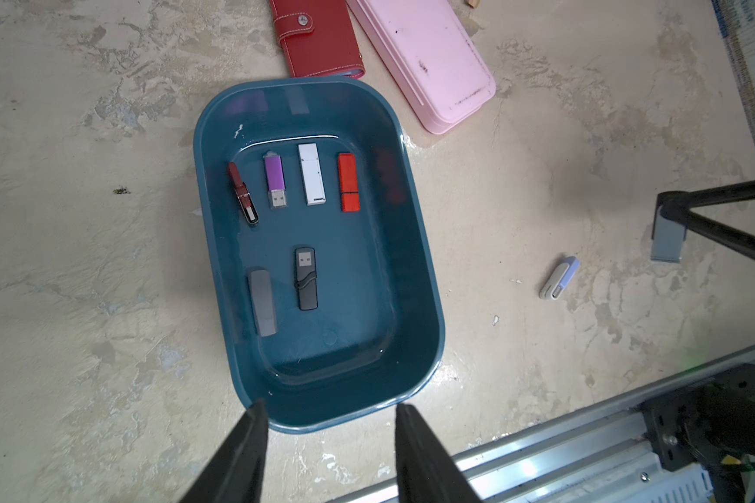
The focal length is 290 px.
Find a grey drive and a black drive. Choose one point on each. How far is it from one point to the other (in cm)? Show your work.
Grey drive: pixel (264, 302), depth: about 25.8 cm
Black drive: pixel (306, 278), depth: about 26.8 cm
Difference in the image plane: about 4.1 cm
Depth difference = 26.8 - 25.8 = 1.0 cm
Total distance = sqrt(difference in the image plane^2 + depth difference^2) = sqrt(4.1^2 + 1.0^2) = 4.2 cm
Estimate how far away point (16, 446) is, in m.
0.220
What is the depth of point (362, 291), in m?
0.286
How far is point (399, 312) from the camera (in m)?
0.288
